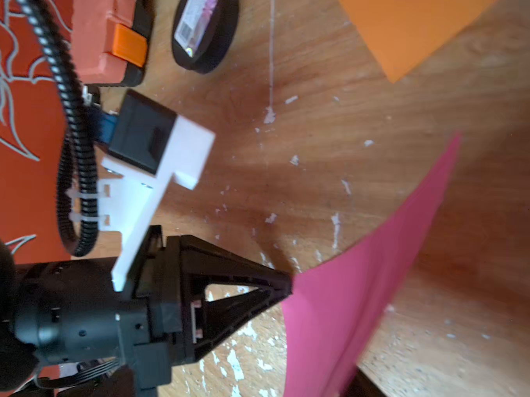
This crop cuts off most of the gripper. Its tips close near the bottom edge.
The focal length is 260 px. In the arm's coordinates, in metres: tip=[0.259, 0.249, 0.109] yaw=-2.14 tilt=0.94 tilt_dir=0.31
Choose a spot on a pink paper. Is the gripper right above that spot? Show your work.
Pink paper: at (343, 291)
Going straight down, the gripper lands at: (349, 329)
Error right in the picture: about -0.002 m
Error up in the picture: about 0.020 m
Picture right, in the arm's axes = (cos(yaw), sin(yaw)) = (cos(-2.14), sin(-2.14)) = (-0.539, -0.842)
Picture up, in the arm's axes = (-sin(yaw), cos(yaw)) = (0.842, -0.539)
Move = error right * picture right + error up * picture up = -0.002 * (-0.539, -0.842) + 0.020 * (0.842, -0.539) = (0.018, -0.009) m
Target = tip + move = (0.259, 0.249) + (0.018, -0.009) = (0.277, 0.240) m
Length of the move = sqrt(0.018^2 + (-0.009)^2) = 0.02012 m
Lined up (within 0.02 m)? 0.02012 >= 0.02, so no
